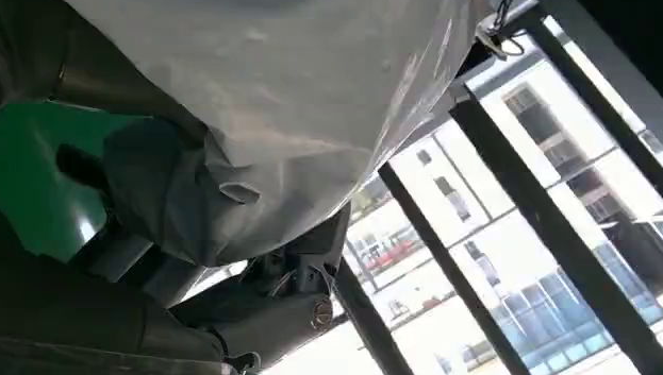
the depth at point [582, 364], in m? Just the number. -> 2.45
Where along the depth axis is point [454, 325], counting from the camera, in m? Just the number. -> 2.60
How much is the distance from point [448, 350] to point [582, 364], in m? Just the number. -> 0.66
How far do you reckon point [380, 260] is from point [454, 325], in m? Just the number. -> 0.54
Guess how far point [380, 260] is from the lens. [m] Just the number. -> 2.71
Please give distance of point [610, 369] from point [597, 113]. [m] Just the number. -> 1.32
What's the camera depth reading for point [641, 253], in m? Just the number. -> 2.48
